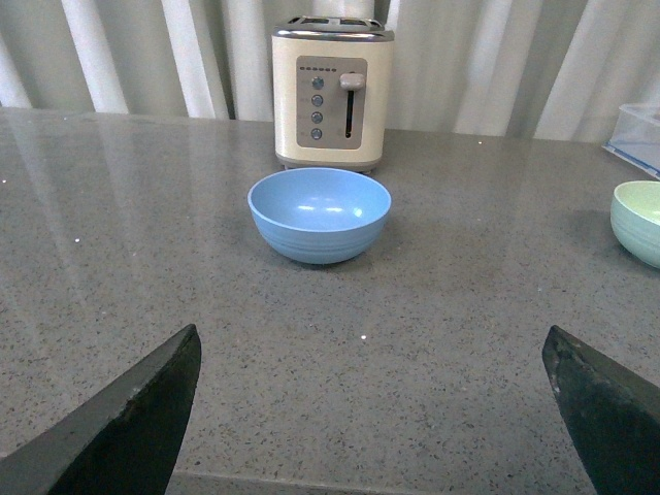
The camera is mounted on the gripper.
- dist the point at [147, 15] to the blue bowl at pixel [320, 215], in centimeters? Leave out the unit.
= 55.2
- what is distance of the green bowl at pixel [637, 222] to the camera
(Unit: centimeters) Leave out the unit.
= 37.9
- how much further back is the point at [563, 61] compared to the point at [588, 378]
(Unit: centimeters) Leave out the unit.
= 61.4
